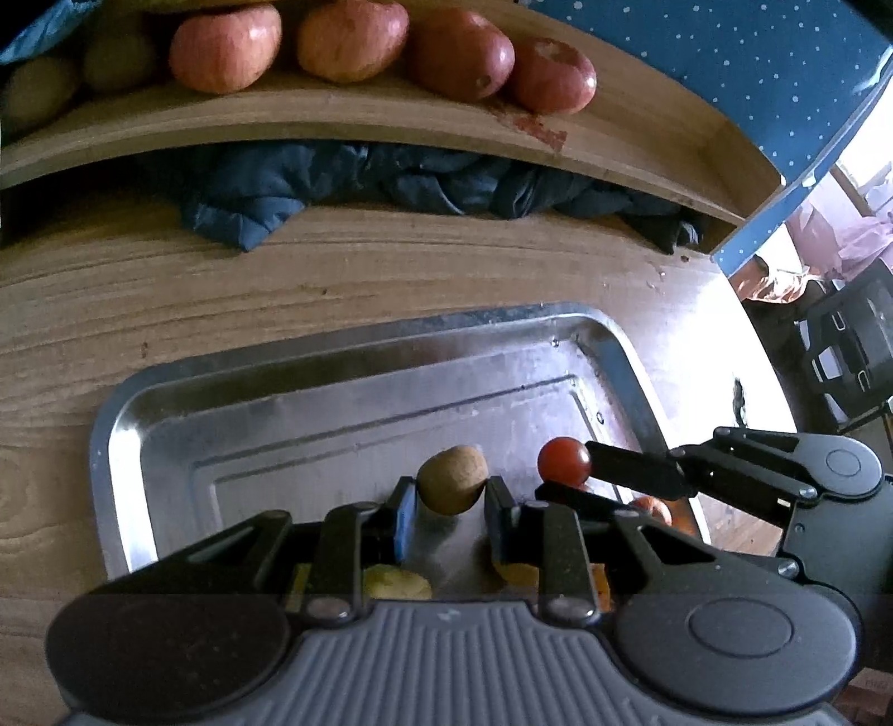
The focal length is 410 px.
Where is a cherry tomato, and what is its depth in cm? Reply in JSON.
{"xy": [562, 462], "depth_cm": 17.0}
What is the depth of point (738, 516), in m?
0.25
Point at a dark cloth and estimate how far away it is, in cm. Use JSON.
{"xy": [234, 192], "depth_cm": 18.8}
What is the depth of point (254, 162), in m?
0.18
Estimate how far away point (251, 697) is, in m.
0.04
